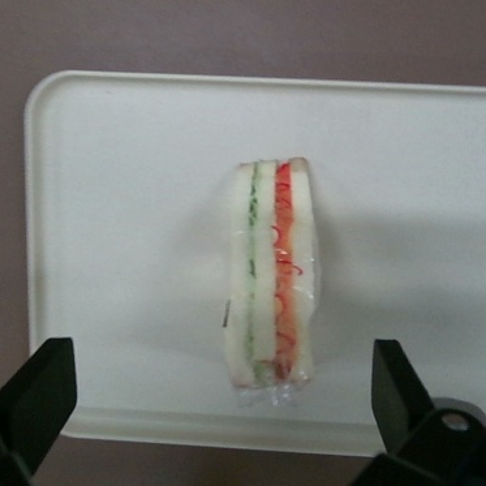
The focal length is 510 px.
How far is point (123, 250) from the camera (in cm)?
36.1
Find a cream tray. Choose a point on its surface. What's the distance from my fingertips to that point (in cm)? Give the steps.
Where the fingertips would meet: pixel (227, 345), depth ≈ 16.3 cm
Cream tray: pixel (471, 190), depth ≈ 34.5 cm
Ahead = object depth - fingertip depth = 34.5 - 16.3 = 18.2 cm
Right of the fingertips ≈ 15.3 cm
Down from the fingertips ≈ -4.8 cm
Distance = √(ahead² + right² + down²) = √(18.2² + 15.3² + (-4.8)²) = 24.3 cm
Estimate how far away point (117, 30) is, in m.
0.34
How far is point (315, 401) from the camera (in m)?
0.37
